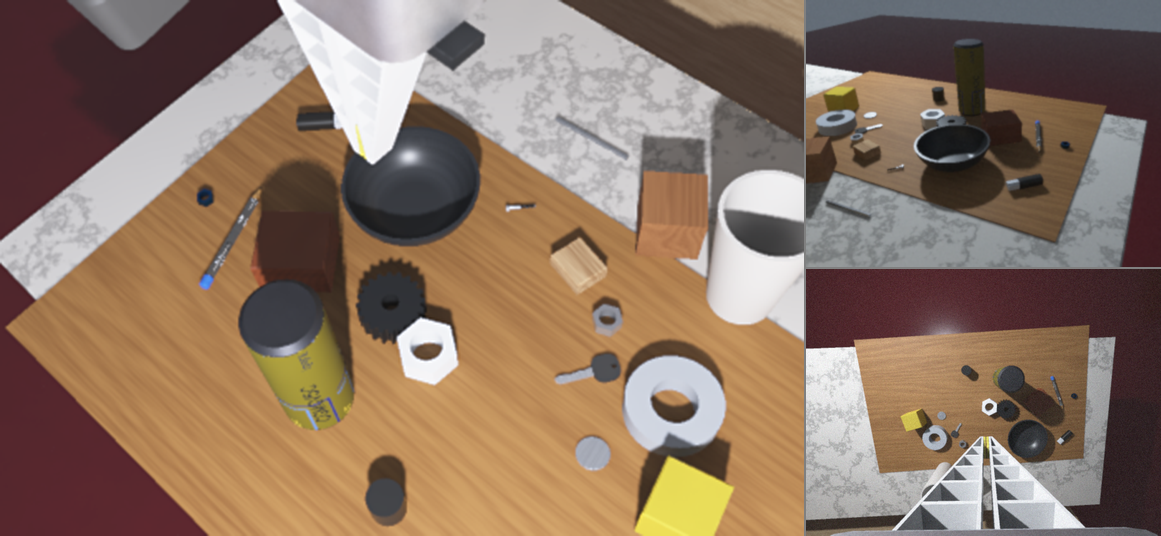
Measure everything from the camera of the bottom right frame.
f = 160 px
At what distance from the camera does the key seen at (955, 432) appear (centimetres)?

46.2 cm

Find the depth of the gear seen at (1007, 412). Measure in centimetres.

43.9 cm

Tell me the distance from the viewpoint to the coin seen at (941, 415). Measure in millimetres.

454 mm

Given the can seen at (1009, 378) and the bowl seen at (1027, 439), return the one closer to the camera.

the can

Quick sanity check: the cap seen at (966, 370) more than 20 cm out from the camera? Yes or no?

yes

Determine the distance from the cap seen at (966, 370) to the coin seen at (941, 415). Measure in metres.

0.145 m

